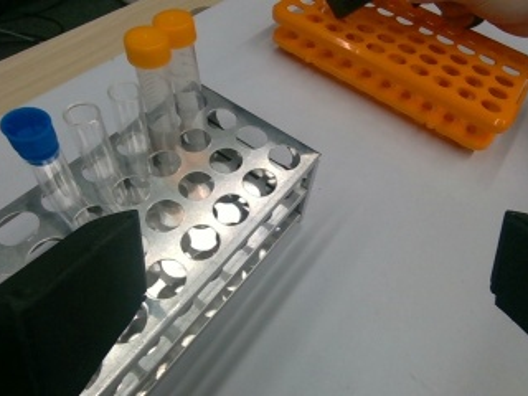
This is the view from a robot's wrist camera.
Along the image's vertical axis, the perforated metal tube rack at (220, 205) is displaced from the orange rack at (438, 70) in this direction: down.
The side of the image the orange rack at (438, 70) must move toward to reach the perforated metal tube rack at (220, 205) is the left.
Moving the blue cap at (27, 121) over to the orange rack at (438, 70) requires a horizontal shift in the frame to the right.
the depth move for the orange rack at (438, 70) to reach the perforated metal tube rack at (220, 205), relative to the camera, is closer
